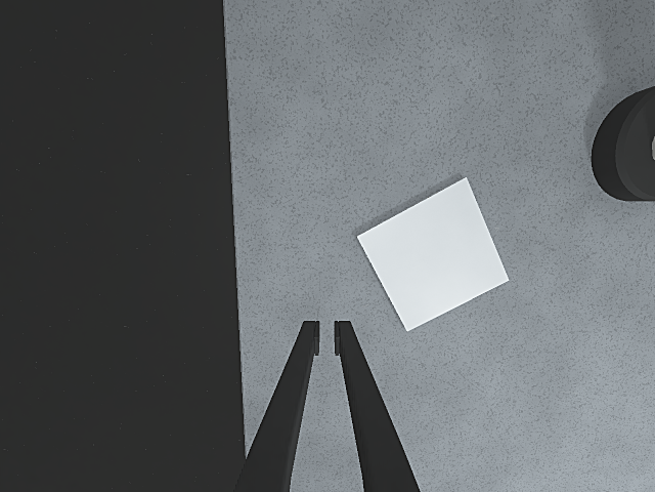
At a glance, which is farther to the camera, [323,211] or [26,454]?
[26,454]

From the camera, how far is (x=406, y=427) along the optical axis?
0.249 m

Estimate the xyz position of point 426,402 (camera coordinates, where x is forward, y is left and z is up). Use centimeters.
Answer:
(24.4, -10.0, -15.9)

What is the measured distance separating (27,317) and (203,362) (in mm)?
622

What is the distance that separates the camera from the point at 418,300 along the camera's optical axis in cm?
21.8

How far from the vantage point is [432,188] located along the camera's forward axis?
0.203 m

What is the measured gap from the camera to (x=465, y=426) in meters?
0.251

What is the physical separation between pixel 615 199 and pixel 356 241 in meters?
0.229

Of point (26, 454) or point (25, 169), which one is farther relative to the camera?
point (26, 454)

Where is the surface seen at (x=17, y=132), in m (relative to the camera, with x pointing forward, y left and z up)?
(0.732, 0.944, 0.345)

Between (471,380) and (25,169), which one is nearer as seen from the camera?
(471,380)

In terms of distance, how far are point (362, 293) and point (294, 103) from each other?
0.555ft

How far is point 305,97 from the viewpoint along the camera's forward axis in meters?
0.188

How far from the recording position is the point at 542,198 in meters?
0.207

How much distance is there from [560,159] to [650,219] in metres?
0.105

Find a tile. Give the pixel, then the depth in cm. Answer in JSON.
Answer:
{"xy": [434, 254], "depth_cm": 21.0}

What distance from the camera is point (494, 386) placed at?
24.2 centimetres

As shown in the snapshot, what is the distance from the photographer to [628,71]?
0.624 ft
